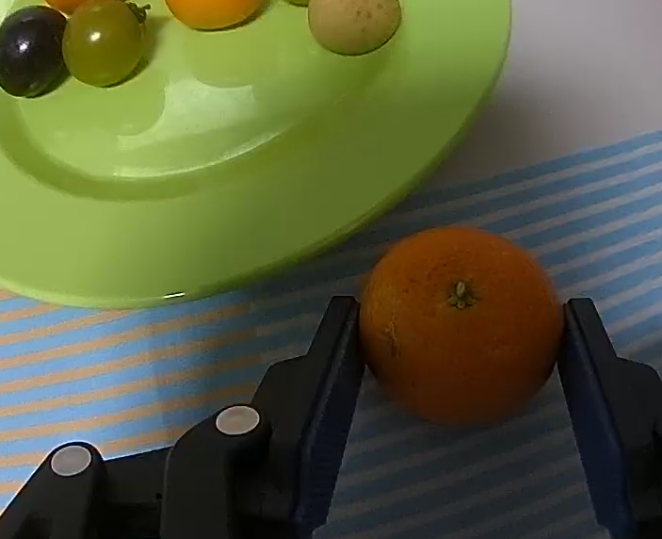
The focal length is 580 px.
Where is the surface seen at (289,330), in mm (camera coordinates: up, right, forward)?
(-15, -10, 142)

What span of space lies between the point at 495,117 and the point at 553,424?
9.1cm

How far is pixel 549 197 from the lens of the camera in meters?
0.151

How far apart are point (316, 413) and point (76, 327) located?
0.087 metres

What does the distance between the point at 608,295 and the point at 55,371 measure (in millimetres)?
147

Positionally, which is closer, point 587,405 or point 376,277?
point 587,405

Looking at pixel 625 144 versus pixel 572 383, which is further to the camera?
pixel 625 144

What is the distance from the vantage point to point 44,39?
15.8 centimetres

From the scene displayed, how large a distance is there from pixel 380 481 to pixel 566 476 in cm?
4.2

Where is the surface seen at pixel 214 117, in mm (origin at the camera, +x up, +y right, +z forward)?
(43, -36, 165)

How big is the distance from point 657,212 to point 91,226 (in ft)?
0.511

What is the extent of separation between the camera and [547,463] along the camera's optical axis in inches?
4.81

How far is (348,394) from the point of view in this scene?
0.106 m

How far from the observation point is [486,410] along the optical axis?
10.6 centimetres

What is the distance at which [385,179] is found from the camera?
5.31 inches

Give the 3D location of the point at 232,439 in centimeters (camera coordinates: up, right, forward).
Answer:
(-2.5, -1.5, 8.1)

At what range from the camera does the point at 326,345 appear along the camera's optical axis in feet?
0.343

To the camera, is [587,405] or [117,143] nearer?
[587,405]

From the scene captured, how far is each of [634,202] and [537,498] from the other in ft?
0.288

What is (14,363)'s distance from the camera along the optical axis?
5.61 inches

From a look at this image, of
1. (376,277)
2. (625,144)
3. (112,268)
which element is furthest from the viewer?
(625,144)

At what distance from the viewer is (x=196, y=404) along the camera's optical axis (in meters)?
0.135

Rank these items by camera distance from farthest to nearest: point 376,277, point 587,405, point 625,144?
point 625,144 → point 376,277 → point 587,405
